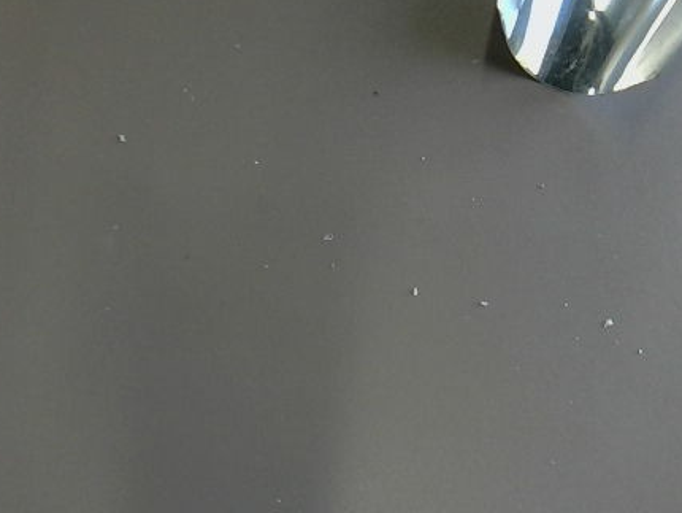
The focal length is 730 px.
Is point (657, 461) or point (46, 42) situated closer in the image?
point (657, 461)

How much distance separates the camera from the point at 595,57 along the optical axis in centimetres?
28.8

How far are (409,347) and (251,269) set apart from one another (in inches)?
2.92

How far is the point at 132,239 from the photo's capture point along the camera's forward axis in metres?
0.314

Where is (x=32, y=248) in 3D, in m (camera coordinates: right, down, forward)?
(-0.130, -0.003, 0.317)

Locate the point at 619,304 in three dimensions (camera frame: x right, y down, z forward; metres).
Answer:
(0.116, 0.020, 0.298)

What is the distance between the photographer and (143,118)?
1.029 ft

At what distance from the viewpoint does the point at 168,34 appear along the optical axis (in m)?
0.313

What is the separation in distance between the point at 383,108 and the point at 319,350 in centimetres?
10.4

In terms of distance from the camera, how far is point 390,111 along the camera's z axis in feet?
1.002

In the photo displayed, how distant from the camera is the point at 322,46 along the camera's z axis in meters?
0.308

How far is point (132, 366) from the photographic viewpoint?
0.314 metres

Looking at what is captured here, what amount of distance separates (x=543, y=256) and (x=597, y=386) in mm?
59

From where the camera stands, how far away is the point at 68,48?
12.45 inches

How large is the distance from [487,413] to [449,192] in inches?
3.69

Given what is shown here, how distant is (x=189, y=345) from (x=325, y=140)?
4.08 inches

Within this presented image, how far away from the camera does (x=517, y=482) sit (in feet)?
0.988

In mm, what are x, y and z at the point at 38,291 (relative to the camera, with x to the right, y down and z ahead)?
(-128, 15, 317)

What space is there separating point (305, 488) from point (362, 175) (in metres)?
0.134
